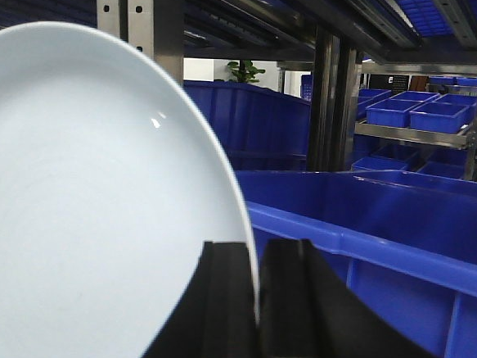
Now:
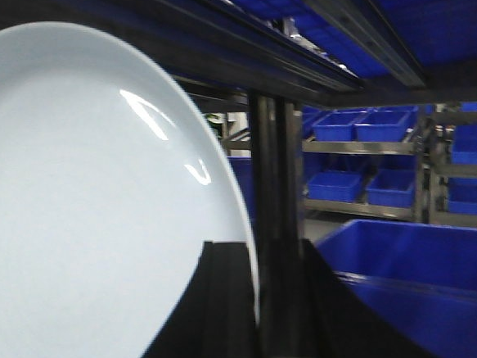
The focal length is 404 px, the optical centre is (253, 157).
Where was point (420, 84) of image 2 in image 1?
[476, 45]
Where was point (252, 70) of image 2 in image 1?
[327, 2]
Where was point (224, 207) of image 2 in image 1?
moved
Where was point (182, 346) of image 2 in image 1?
on the gripper
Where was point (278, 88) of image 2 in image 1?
[346, 28]
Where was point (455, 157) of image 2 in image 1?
out of view
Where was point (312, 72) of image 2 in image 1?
[378, 16]
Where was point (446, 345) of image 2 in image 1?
[454, 232]
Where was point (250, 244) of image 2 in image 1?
on the gripper
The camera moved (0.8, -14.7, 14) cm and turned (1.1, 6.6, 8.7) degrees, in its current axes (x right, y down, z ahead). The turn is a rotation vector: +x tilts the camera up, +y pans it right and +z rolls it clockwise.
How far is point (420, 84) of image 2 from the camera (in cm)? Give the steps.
Match in image 1: (476, 45)
Lens distortion: small
Corrected for the turn = (476, 45) rotated by (-1.1, -6.6, -8.7) degrees = (400, 32)
Disparity in y = 32 - 84 = -52 px
Pixels from centre = 32 - 157 = -125 px
Depth = (focal length × move down - pixels from centre × move ahead) / disparity = (404 × (-14.7) - (-125) × 14) / (-52) = (-5938.8 - (-1750)) / (-52) = -4188.8 / (-52) = 80.6 cm
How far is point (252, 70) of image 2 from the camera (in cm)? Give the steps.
Match in image 1: (327, 2)
Lens distortion: small
Corrected for the turn = (327, 2) rotated by (-1.1, -6.6, -8.7) degrees = (256, 7)
Disparity in y = 7 - 70 = -63 px
Pixels from centre = 7 - 157 = -150 px
Depth = (focal length × move down - pixels from centre × move ahead) / disparity = (404 × (-14.7) - (-150) × 14) / (-63) = (-5938.8 - (-2100)) / (-63) = -3838.8 / (-63) = 60.9 cm
